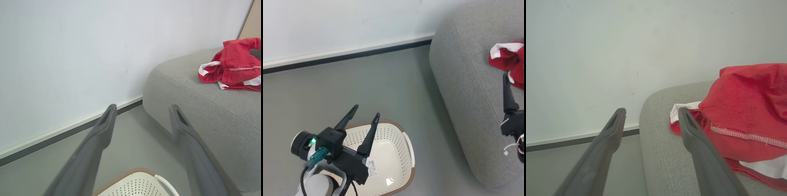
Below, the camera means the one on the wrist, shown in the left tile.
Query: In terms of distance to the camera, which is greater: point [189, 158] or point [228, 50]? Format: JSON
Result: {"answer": "point [228, 50]"}
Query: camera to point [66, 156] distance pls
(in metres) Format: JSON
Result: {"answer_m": 0.565}
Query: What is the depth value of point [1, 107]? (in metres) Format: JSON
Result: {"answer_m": 0.442}
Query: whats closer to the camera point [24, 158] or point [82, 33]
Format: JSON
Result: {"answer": "point [82, 33]"}
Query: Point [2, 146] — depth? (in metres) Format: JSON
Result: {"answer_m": 0.501}
